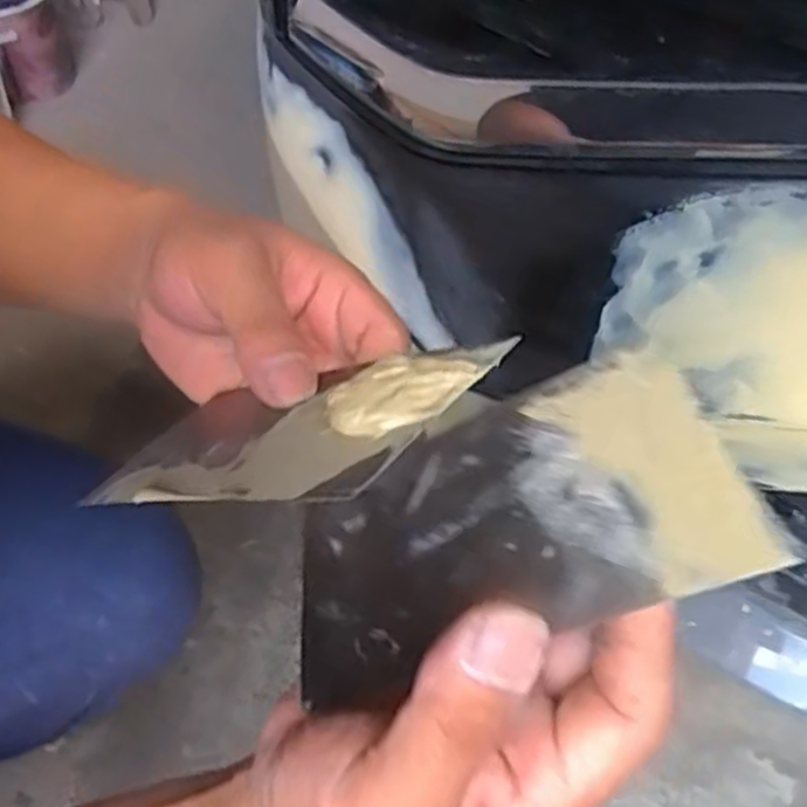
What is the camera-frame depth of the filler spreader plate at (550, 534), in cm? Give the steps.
Edge pixels: (301, 694), (781, 524)
Physical span across the line of sight ≈ 14.1 cm
Apparent span = √((781 - 301)² + (694 - 524)²) = 509 px
Focal length ≈ 850 px
Distance from the camera = focal length × physical span / apparent span = 850 × 14.1 / 509 = 23.5 cm
